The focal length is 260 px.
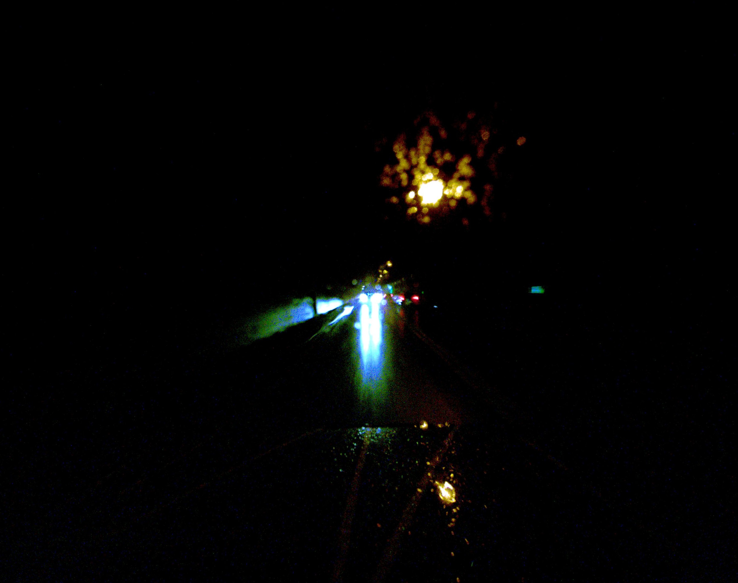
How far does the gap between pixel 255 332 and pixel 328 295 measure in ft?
42.8

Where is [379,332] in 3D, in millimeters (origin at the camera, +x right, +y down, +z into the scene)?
(351, 1530, 10314)

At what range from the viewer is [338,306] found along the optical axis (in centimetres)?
2470

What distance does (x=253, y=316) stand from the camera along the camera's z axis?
24.8 ft

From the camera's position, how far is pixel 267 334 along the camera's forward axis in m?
8.33

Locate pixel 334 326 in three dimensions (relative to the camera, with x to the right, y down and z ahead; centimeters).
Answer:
(-183, 160, 1307)

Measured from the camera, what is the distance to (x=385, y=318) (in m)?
16.0

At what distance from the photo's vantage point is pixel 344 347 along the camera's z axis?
7932 mm

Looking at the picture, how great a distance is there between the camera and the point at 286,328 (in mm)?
10088

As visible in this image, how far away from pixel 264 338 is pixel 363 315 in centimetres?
1103

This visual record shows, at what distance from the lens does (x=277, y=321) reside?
9331 mm

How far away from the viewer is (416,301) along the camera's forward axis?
892 inches

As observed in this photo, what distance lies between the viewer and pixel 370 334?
10144 millimetres

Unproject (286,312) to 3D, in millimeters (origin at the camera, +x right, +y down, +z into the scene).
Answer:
(-3382, 738, 10378)
